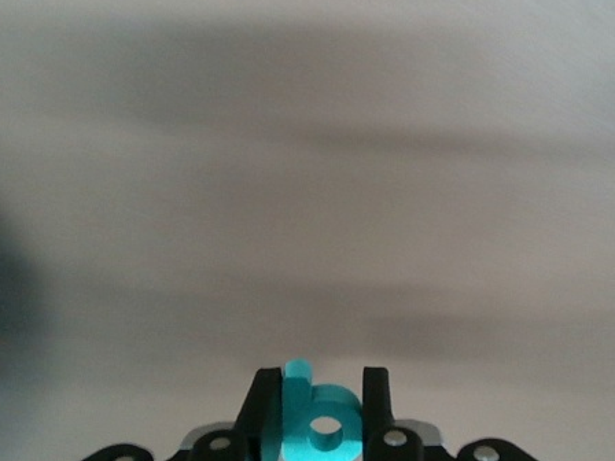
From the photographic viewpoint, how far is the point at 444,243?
0.180 metres

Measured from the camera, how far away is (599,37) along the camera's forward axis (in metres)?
0.147

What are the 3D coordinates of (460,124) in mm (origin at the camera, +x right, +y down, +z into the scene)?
(49, -34, 164)

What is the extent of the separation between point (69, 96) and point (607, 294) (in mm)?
195

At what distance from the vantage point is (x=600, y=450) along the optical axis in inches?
7.89

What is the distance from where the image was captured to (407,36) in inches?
6.16

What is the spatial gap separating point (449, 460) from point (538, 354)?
8.9cm

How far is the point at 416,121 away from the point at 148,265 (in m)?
0.110

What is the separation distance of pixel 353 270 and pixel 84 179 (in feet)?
0.328

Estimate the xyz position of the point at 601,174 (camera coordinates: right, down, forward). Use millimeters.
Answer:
(95, -18, 162)

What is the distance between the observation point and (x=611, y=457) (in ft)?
0.659

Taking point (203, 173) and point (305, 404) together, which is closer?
point (305, 404)

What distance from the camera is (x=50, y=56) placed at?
0.178 m

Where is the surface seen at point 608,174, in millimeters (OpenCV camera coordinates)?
(97, -18, 161)

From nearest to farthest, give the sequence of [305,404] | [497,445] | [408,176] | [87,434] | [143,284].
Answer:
[497,445]
[305,404]
[408,176]
[143,284]
[87,434]

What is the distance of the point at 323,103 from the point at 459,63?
44mm

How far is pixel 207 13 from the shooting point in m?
0.164

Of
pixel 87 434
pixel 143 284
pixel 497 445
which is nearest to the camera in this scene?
pixel 497 445

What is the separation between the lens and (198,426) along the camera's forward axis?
228 mm

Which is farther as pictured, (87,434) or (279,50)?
(87,434)

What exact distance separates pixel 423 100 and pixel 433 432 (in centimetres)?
12.4

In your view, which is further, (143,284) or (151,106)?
(143,284)

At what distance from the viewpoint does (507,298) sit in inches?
7.21
